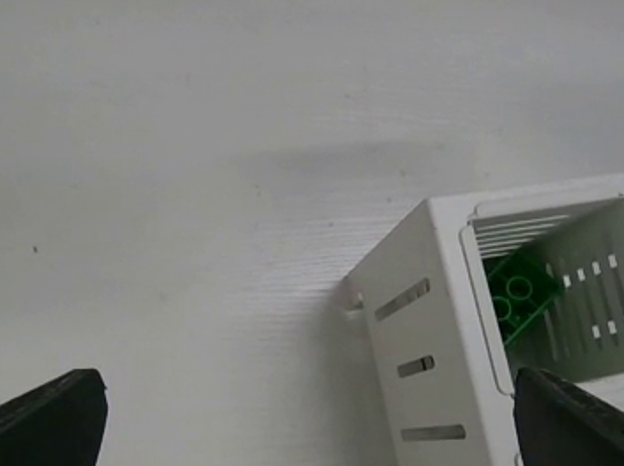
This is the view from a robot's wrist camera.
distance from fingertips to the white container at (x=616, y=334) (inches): 8.6
